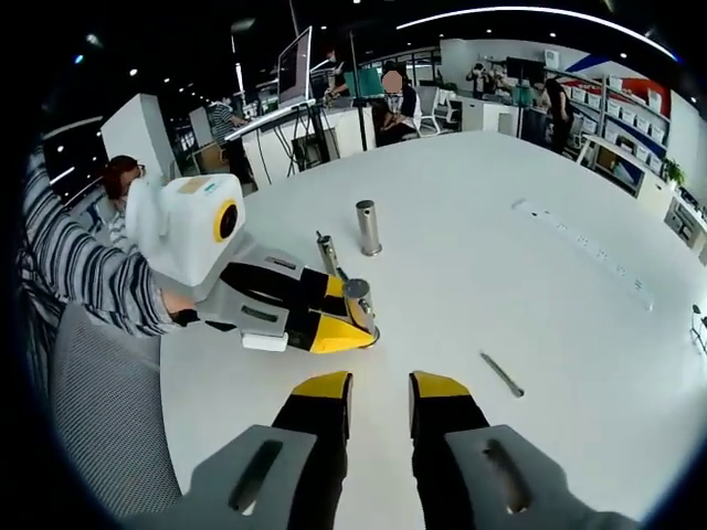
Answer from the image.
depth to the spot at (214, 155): 137.7 in
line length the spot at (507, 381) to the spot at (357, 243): 9.1 in
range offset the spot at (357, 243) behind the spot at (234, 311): 6.4 in
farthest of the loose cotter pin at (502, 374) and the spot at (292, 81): the spot at (292, 81)
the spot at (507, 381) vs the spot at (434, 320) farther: the spot at (434, 320)
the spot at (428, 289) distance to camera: 9.0 in
